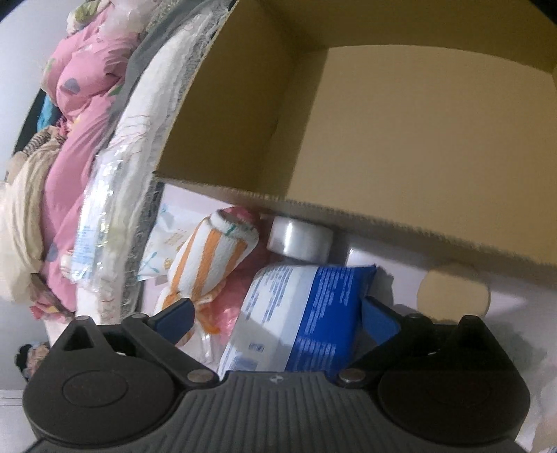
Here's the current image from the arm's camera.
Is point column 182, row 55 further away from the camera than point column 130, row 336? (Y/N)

Y.

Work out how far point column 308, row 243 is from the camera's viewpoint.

17.4 centimetres.

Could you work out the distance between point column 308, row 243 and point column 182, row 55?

40.9 centimetres.

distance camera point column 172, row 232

29.4 centimetres.

